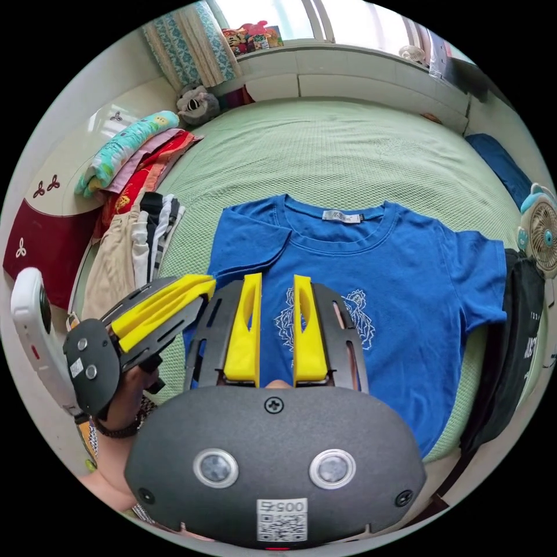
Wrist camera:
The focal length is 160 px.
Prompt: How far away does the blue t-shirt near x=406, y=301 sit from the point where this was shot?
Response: around 184 millimeters

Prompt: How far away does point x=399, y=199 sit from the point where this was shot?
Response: around 245 millimeters

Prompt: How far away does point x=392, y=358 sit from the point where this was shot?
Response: around 170 millimeters

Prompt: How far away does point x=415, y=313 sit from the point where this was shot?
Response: around 175 millimeters

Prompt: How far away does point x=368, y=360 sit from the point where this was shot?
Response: around 178 millimeters

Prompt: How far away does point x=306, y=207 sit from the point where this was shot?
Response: around 269 millimeters

